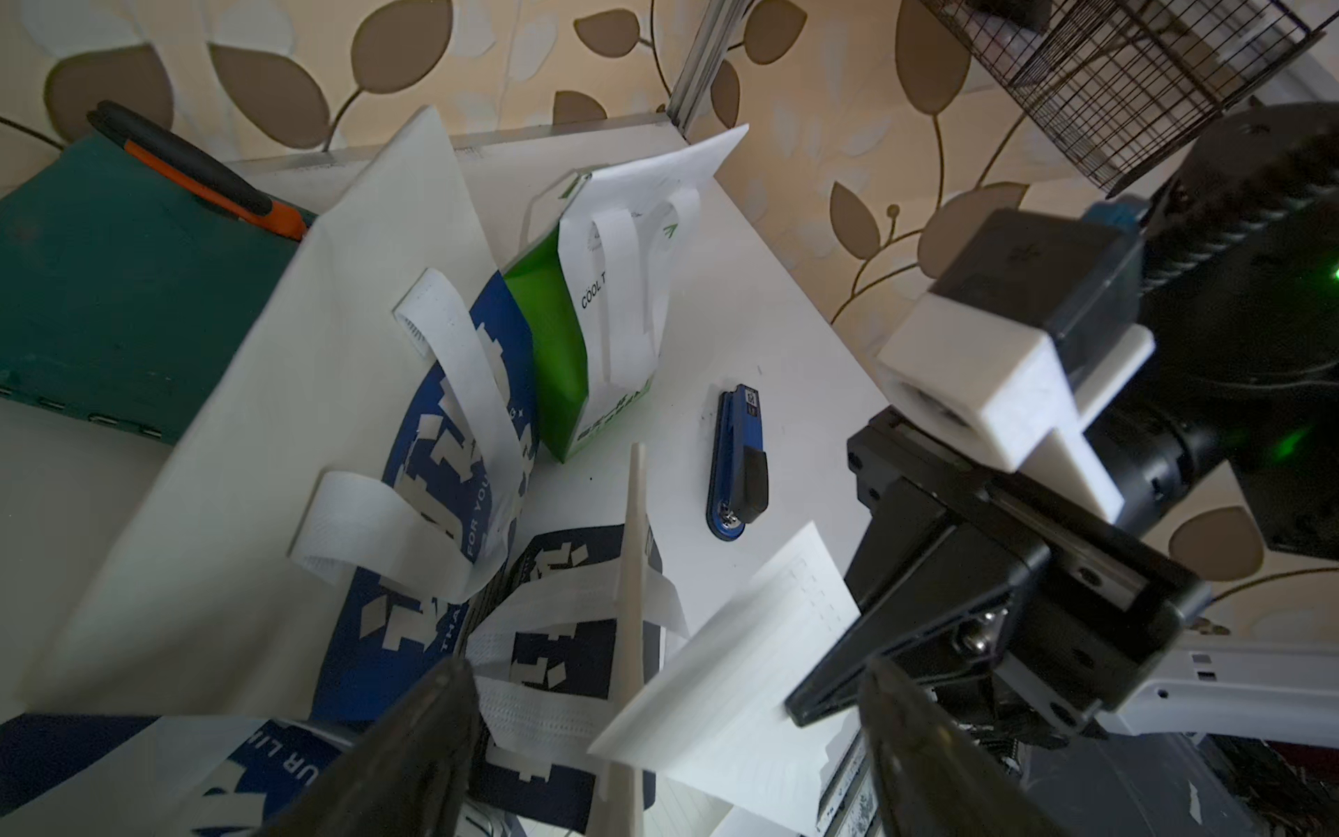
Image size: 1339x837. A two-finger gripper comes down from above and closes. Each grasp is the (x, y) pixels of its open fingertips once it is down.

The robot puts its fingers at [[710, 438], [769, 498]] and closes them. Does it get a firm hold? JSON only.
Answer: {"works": true}

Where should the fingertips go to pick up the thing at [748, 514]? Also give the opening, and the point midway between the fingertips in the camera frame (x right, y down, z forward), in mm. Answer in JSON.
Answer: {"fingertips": [[706, 446], [764, 420]], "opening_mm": 87, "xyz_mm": [73, 15, 496]}

